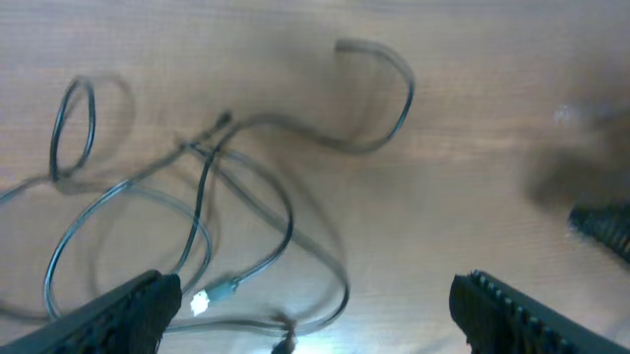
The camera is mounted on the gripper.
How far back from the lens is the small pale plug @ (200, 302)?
approx. 29.6 cm

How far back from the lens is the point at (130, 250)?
approx. 30.5 cm

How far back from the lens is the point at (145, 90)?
approx. 34.8 cm

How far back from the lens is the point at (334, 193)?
approx. 33.4 cm

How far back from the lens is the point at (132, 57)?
approx. 35.7 cm

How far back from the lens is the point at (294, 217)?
approx. 32.4 cm

